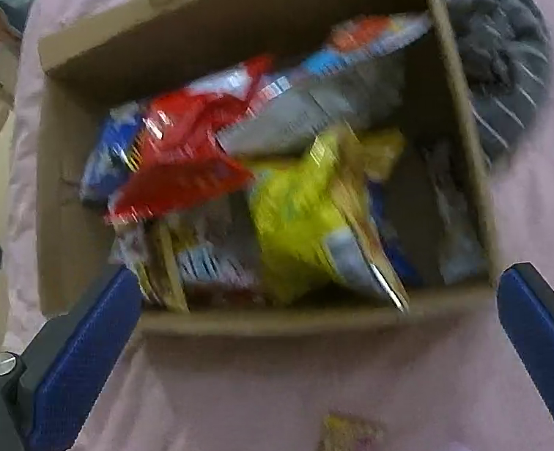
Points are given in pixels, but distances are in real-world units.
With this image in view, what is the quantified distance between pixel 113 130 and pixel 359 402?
0.240 meters

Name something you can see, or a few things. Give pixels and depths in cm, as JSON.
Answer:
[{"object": "open cardboard box", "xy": [73, 212], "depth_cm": 31.6}, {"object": "yellow bag", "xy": [315, 219], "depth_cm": 19.7}, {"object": "red bag", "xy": [183, 153], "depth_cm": 22.4}, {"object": "dark striped cloth", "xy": [506, 50], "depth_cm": 25.2}]

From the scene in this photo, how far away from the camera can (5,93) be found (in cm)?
95.9

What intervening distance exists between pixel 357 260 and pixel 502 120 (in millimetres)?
145

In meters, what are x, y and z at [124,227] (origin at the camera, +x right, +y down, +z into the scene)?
(-0.104, 0.004, 0.299)

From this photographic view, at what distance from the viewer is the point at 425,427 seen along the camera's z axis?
227 mm

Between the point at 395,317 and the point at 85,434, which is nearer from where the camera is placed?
the point at 395,317

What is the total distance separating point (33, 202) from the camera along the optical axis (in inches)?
18.14

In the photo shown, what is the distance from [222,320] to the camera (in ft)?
0.747

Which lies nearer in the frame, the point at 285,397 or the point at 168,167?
the point at 168,167

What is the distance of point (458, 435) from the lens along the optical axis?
216mm

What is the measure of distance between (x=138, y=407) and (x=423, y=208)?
24.9cm

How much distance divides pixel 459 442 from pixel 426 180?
15.7 cm

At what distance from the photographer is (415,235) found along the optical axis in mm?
263

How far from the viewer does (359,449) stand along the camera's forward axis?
0.780ft

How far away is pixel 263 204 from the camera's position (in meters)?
0.219

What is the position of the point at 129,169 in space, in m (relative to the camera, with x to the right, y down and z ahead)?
(-0.100, -0.035, 0.292)
